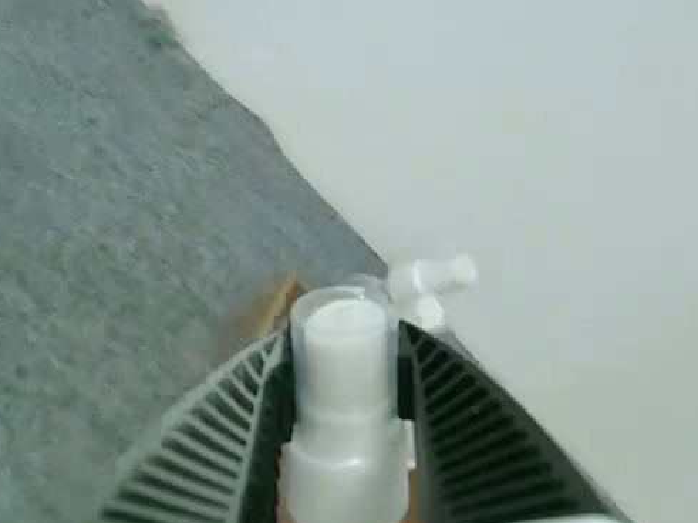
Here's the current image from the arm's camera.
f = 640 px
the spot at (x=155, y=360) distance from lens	0.36 m.
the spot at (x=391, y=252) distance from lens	0.63 m.
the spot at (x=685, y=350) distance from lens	0.57 m.
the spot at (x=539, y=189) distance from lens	0.55 m.
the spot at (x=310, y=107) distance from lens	0.59 m.
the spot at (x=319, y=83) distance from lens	0.57 m.
